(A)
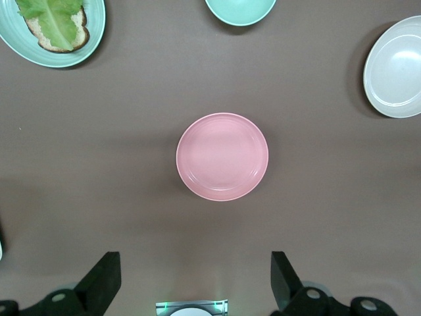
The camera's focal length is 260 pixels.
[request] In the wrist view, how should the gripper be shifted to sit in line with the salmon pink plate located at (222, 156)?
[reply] Right: 1.3 inches, up: 1.4 inches.
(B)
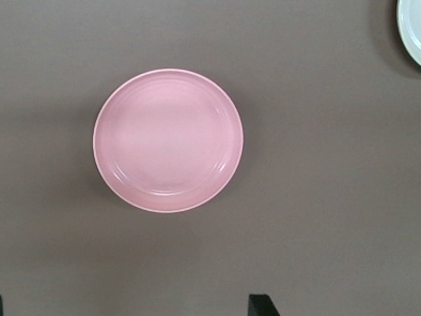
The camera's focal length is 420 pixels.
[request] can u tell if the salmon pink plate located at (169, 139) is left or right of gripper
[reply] Right.
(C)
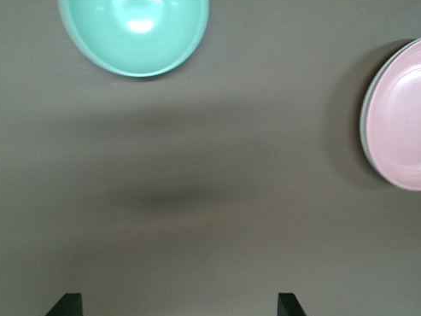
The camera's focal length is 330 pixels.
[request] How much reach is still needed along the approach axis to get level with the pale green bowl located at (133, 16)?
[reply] 8.2 inches.
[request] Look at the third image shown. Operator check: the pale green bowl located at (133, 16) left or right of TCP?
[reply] Left.
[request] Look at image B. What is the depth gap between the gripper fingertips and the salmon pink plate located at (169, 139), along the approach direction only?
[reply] 16.1 inches.
